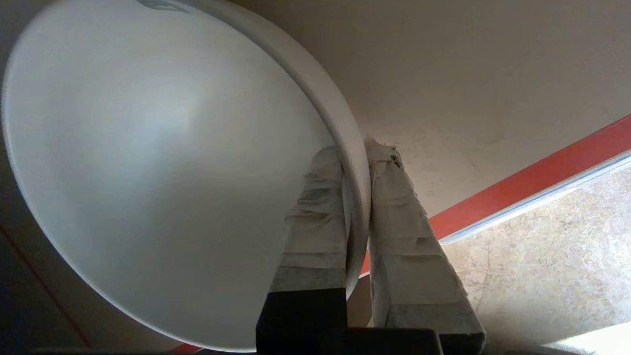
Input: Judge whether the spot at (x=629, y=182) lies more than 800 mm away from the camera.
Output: nope
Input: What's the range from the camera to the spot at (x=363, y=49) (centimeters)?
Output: 11.1 cm, roughly.
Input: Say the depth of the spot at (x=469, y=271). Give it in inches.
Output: Its depth is about 25.2 in.
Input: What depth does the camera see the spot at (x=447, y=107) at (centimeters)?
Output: Its depth is about 11.1 cm.
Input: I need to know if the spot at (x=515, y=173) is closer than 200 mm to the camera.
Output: yep
